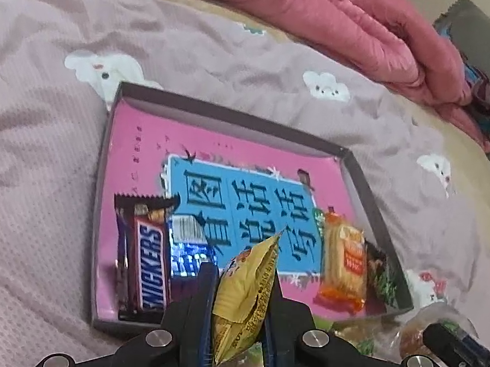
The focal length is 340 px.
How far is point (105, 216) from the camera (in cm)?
23.9
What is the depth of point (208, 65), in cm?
43.4
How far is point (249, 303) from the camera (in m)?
0.088
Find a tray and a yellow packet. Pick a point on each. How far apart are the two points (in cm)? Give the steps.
Tray: pixel (373, 216), depth ≈ 37.9 cm
Yellow packet: pixel (242, 298), depth ≈ 8.8 cm
Gap in the image plane ≈ 15.7 cm
Depth gap = 37.9 - 8.8 = 29.1 cm
Distance = √(gap in the image plane² + depth gap²) = √(15.7² + 29.1²) = 33.1 cm
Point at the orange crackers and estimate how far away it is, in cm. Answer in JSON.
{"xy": [343, 265], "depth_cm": 29.9}
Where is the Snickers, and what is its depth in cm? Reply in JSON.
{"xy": [147, 265], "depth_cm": 19.0}
